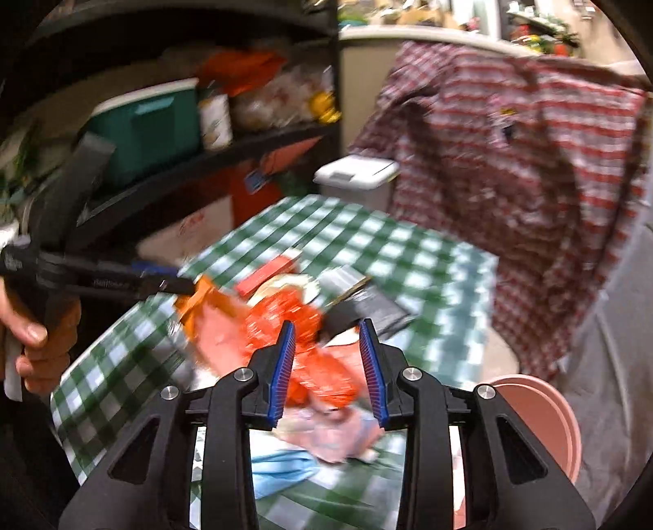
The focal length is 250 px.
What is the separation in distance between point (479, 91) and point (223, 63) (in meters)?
0.648

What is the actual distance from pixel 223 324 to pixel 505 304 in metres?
0.715

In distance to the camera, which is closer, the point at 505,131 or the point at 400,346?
the point at 400,346

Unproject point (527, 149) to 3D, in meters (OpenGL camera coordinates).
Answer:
(0.477, 0.279, -0.401)

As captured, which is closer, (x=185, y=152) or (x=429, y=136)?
(x=185, y=152)

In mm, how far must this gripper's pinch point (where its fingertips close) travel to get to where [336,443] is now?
126

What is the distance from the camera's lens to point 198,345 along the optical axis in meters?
0.215

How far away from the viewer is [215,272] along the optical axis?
0.384 m

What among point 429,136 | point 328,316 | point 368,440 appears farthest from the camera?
point 429,136

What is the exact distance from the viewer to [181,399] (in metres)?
0.060

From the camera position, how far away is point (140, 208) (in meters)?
0.331

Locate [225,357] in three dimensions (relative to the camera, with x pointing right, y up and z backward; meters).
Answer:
(-0.094, -0.084, -0.211)

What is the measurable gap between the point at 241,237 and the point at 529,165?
0.677 meters

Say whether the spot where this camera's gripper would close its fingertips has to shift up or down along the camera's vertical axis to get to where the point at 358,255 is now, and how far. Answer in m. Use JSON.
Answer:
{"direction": "up", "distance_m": 0.055}

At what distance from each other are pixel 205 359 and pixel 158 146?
1.280 feet

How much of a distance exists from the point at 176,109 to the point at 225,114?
0.115 m

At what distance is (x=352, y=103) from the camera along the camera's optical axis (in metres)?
0.727

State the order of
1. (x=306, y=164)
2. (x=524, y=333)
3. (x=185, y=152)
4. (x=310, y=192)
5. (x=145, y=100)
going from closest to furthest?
1. (x=145, y=100)
2. (x=185, y=152)
3. (x=524, y=333)
4. (x=306, y=164)
5. (x=310, y=192)

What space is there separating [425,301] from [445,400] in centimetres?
28.5

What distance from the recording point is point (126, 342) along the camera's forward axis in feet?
0.848

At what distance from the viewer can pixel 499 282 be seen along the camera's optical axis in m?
0.601

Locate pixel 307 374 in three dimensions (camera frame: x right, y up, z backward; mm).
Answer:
(-16, -89, -196)

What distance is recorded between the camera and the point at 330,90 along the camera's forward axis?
70.2 cm

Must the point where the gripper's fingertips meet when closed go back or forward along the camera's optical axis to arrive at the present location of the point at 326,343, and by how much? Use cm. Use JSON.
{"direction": "forward", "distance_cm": 10.1}

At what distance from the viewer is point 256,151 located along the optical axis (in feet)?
1.733

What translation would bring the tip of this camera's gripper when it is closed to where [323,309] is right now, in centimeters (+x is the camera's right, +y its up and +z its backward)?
(-0.4, -1.8, -19.4)

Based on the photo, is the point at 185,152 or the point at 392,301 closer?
the point at 392,301
